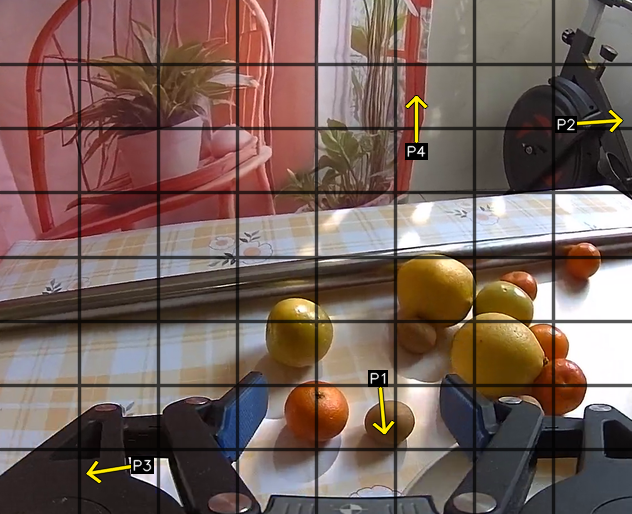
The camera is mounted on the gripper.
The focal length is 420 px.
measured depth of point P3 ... 6.2 centimetres
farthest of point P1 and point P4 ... Point P4
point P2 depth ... 108.5 centimetres
